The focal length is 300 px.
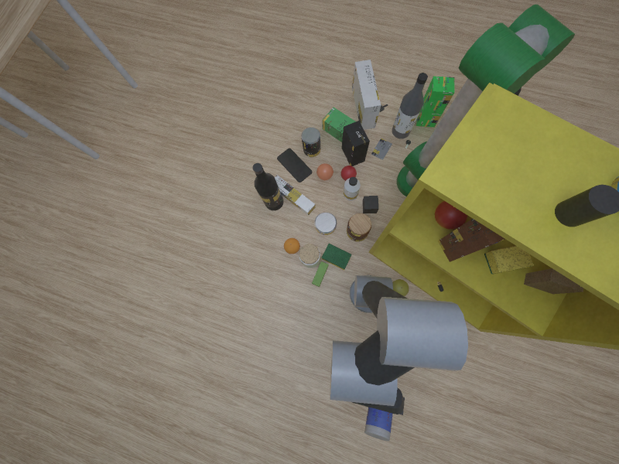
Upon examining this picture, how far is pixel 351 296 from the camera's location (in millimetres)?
1062

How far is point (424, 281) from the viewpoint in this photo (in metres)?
1.080

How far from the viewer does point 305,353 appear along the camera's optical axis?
3.464ft

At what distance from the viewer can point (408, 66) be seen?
1.335 metres

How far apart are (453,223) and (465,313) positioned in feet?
1.518

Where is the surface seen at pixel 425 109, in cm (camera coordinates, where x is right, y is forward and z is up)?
(44.5, 115.3, 47.1)

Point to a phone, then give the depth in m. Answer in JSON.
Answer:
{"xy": [294, 165], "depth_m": 1.236}

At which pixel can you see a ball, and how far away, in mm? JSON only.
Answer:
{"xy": [325, 172], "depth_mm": 1160}

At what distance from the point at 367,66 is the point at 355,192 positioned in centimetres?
50.7

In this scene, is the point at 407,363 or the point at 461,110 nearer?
the point at 407,363

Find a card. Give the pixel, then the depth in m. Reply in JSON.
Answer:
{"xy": [381, 148], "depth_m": 1.240}

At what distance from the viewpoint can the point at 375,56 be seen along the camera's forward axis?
4.464ft

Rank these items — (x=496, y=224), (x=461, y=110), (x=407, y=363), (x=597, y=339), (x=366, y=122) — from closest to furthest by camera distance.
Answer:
(x=407, y=363), (x=496, y=224), (x=597, y=339), (x=461, y=110), (x=366, y=122)

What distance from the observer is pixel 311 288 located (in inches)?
43.80

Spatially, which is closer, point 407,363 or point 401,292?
point 407,363

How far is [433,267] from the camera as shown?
1090 millimetres

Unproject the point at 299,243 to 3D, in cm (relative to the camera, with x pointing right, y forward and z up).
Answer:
(-3.9, 112.0, -4.2)

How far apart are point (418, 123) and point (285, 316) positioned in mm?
942

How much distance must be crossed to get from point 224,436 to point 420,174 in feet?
3.622

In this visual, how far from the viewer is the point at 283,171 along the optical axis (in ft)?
4.071

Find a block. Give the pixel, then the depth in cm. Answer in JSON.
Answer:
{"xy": [319, 274], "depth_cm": 109.5}
